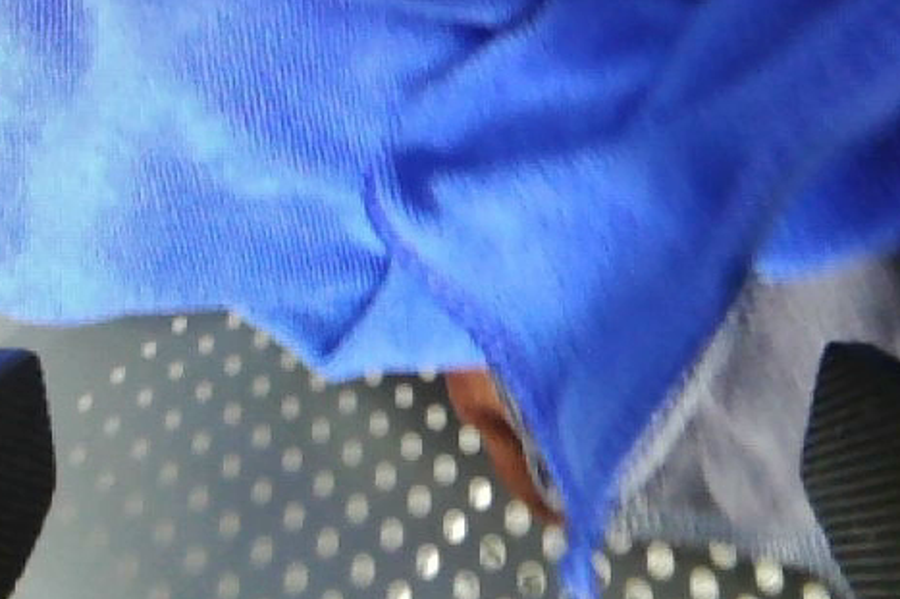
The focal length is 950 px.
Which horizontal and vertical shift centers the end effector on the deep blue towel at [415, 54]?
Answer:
left 0.2 centimetres / up 3.0 centimetres
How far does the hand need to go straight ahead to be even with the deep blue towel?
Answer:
6.7 centimetres
